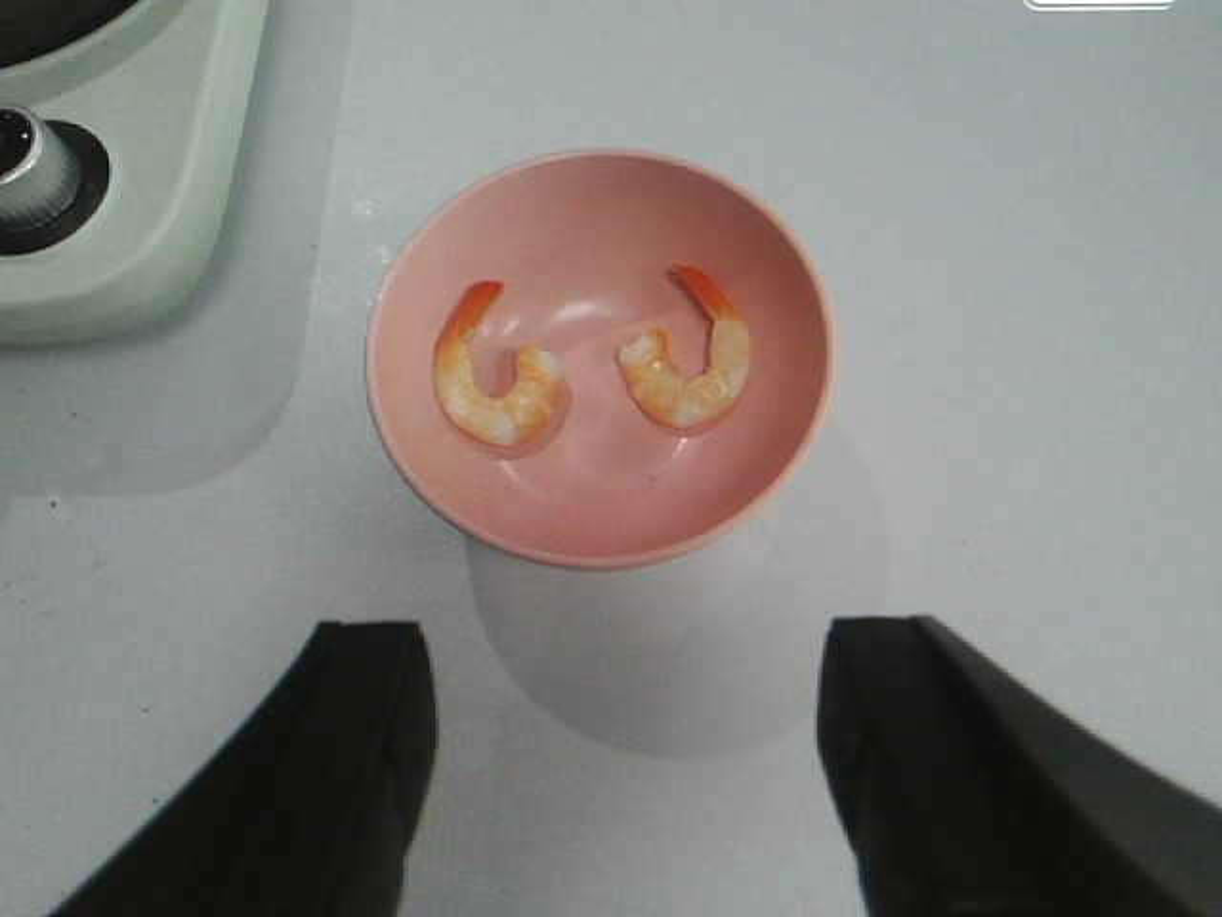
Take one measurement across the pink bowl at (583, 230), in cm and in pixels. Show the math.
Physical span ≈ 13.4 cm
Opposite edges: (367, 360), (831, 360)
Span in the image = 831 − 367 = 464 px
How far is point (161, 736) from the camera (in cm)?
29.1
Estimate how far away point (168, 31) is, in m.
0.323
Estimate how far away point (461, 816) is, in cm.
27.9
